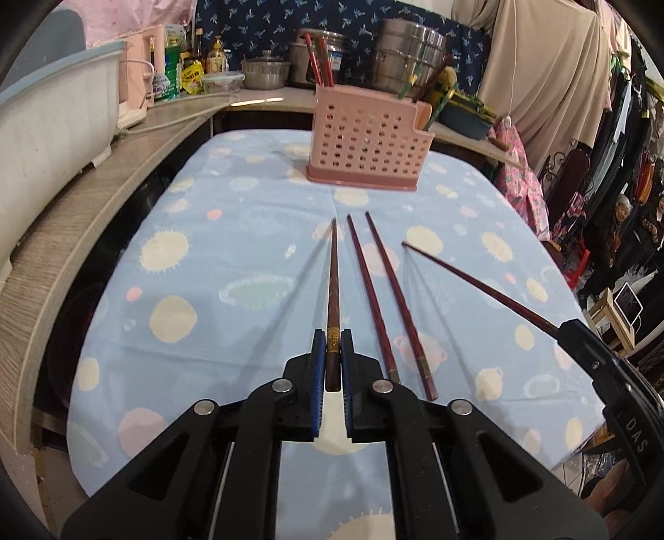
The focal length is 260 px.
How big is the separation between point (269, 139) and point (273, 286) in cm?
38.4

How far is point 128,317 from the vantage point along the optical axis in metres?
0.180

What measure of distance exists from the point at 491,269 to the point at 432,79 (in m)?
0.803

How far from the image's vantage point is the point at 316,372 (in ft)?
0.289

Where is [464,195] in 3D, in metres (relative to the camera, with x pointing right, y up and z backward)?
(0.256, 0.143, -0.435)

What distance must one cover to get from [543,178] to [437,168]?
1.195 metres

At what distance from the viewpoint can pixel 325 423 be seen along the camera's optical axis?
0.528 feet

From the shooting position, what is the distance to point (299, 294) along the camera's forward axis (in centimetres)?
23.4

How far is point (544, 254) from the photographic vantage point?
0.364 m

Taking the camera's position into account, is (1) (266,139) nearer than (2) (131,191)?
No

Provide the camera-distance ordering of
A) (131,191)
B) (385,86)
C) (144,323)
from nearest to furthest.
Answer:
(144,323), (131,191), (385,86)

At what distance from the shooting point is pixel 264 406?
0.068 meters

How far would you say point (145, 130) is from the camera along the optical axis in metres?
0.320

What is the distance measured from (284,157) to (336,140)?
131 mm

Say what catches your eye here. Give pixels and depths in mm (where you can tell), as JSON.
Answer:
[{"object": "brown chopstick", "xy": [333, 283]}, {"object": "blue spotted cloth", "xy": [233, 249], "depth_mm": 256}, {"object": "wooden counter", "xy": [83, 216]}, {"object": "pink perforated utensil basket", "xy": [365, 146], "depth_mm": 334}]

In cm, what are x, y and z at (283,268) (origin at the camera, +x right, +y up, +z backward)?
(-4.9, 0.1, -25.1)

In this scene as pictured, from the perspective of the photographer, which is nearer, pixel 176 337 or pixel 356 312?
pixel 176 337

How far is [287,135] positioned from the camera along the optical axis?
1.664 ft
